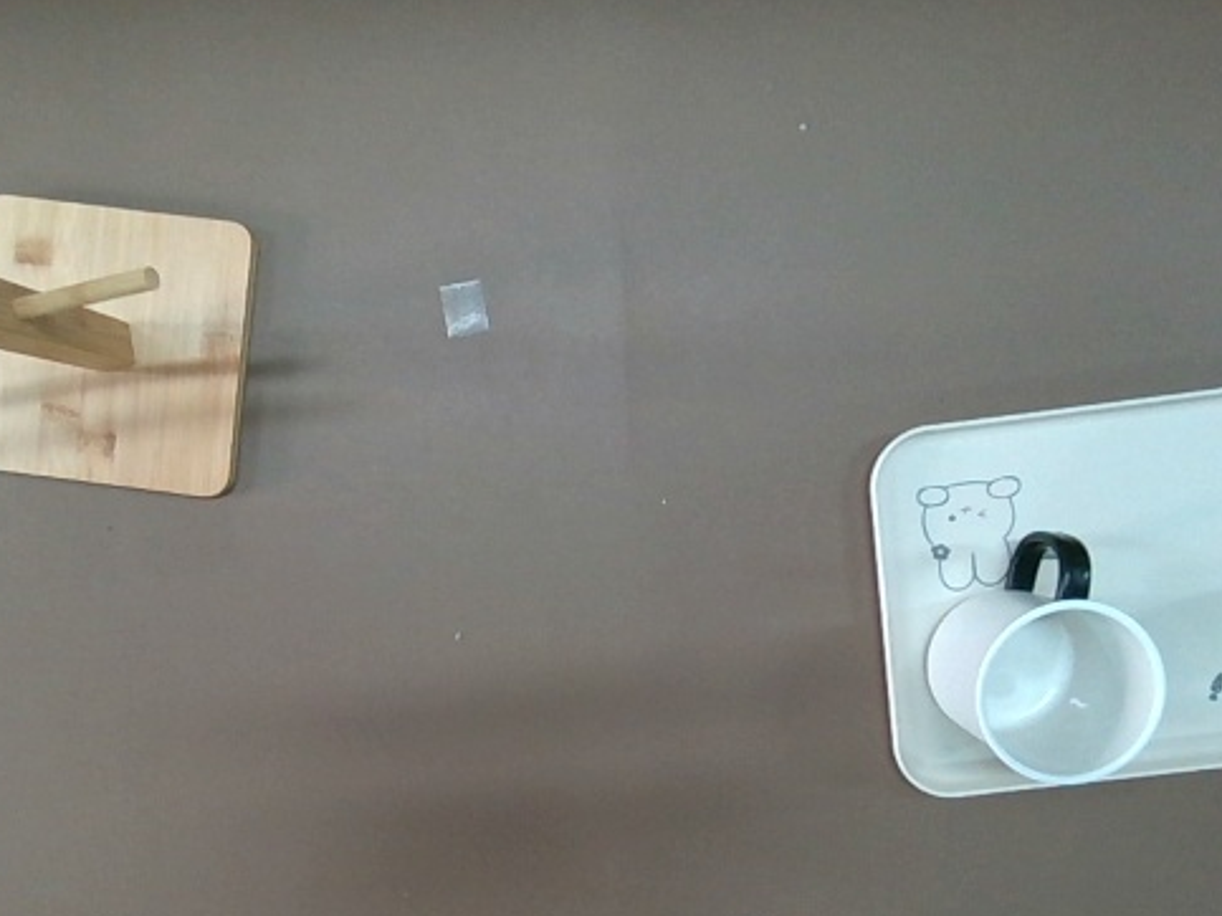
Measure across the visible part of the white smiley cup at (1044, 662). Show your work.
Real size ≈ 12.2 cm
Opposite edges: (980, 595), (1135, 755)
Size in the image = √((1135 − 980)² + (755 − 595)²) = 223 px
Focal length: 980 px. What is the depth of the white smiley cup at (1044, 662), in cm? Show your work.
Distance = focal length × real size ÷ size in the image = 980 × 12.2 ÷ 223 = 53.6 cm
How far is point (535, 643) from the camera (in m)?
0.582
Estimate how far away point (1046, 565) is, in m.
0.545
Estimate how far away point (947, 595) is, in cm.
57.0
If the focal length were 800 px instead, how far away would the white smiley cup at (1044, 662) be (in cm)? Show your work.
Distance = focal length × real size ÷ size in the image = 800 × 12.2 ÷ 223 = 43.8 cm
